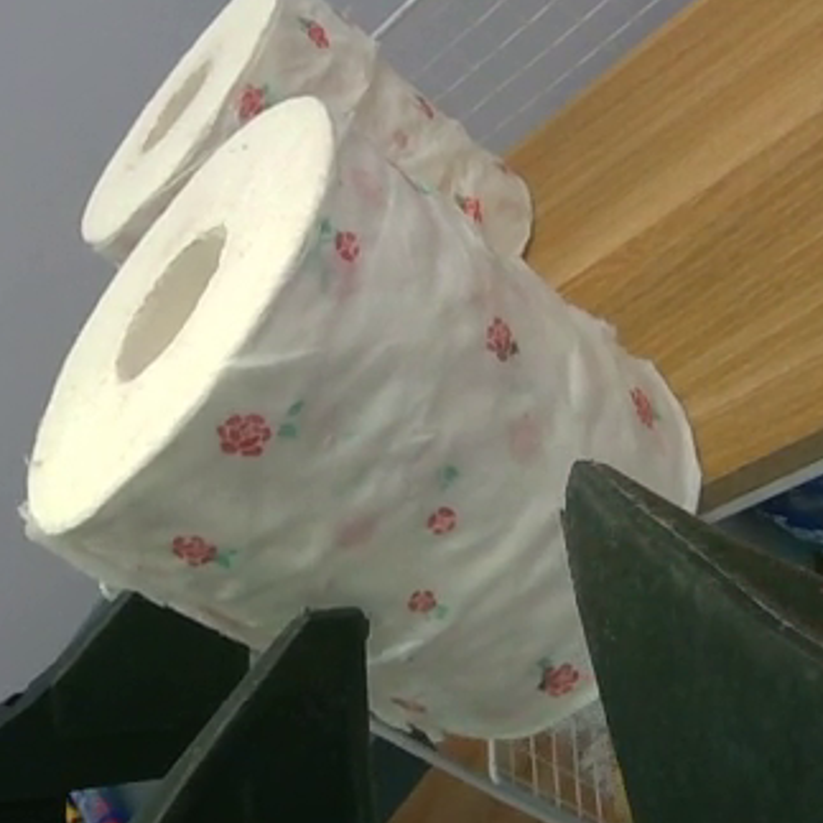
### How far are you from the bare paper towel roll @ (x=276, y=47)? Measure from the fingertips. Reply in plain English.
The fingertips are 181 mm from the bare paper towel roll @ (x=276, y=47).

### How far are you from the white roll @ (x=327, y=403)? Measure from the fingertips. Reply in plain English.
The fingertips are 28 mm from the white roll @ (x=327, y=403).

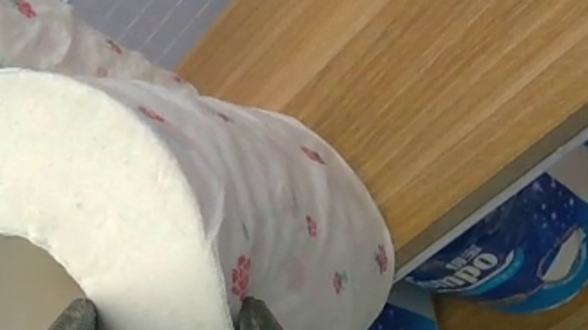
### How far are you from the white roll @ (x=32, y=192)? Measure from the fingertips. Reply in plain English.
The fingertips are 40 mm from the white roll @ (x=32, y=192).

